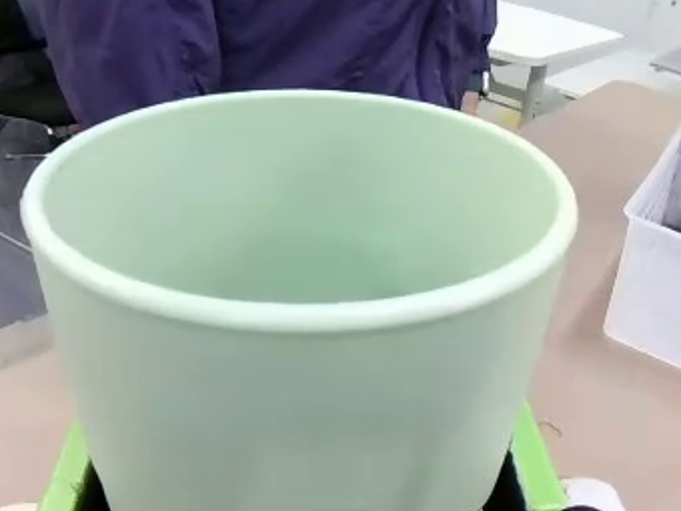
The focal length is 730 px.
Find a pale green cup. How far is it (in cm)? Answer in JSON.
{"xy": [297, 283], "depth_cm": 15.0}
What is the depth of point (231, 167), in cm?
14.2
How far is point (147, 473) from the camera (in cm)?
9.4
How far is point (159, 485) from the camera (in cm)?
9.4
